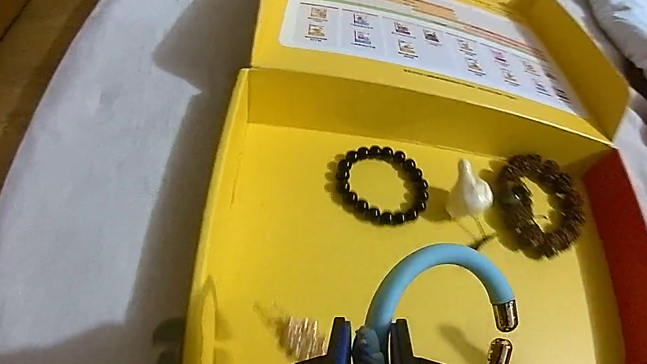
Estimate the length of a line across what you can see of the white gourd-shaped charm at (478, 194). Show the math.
Actual span: about 3.0 cm
Endpoints: (452, 186), (493, 199)
Span in the image = sqrt((493 - 452)^2 + (199 - 186)^2) = 43 px
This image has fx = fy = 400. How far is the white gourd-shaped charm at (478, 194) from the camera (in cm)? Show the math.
Depth = focal length * actual span / span in the image = 400 * 3.0 / 43 = 27.9 cm
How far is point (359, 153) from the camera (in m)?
0.290
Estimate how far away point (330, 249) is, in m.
0.257
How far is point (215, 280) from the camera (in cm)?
21.0
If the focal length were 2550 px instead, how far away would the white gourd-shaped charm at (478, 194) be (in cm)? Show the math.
Depth = focal length * actual span / span in the image = 2550 * 3.0 / 43 = 177.9 cm
